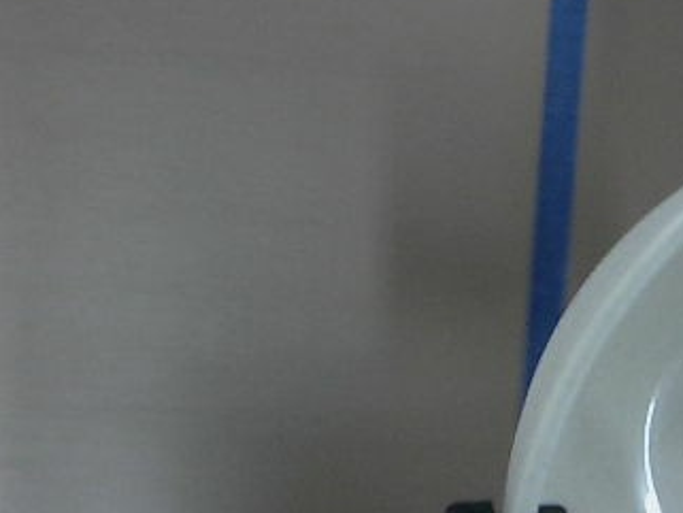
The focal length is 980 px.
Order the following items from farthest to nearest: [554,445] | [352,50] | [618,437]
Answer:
[352,50]
[618,437]
[554,445]

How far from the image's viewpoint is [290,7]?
0.251 meters

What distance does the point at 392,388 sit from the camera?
0.265m

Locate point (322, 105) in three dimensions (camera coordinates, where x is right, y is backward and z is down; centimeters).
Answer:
(-0.5, -25.4, -3.9)

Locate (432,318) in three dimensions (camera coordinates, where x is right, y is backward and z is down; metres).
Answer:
(0.024, -0.262, 0.016)

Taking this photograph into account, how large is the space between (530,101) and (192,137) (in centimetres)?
8.8

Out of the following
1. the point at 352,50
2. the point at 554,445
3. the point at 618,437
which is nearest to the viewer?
the point at 554,445

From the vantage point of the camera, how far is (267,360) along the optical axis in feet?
0.866

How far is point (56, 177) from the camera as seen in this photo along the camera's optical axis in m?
0.257

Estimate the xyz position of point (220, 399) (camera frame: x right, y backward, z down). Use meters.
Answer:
(-0.032, -0.266, 0.037)

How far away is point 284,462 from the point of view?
268 mm

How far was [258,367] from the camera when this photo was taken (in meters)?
0.264

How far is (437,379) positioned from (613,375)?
3.13 inches

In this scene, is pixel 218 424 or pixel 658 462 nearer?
pixel 658 462

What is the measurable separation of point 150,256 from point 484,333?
0.090m

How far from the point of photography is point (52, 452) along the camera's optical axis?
0.878ft

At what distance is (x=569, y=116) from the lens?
254mm

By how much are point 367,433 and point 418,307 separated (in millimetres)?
37

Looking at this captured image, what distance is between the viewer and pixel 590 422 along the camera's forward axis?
0.620ft

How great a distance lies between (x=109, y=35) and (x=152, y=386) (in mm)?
91

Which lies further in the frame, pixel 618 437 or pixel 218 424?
pixel 218 424

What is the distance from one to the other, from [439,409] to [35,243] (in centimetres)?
11.4

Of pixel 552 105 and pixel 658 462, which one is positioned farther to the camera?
pixel 552 105
